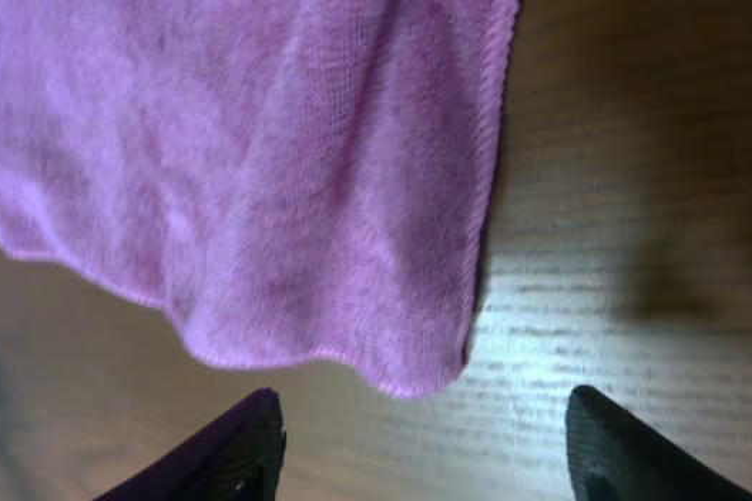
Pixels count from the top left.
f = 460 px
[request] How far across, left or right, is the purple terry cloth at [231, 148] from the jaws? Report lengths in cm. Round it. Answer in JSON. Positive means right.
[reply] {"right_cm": -6}
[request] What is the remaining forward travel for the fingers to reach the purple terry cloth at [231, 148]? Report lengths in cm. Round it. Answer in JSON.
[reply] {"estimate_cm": 7}
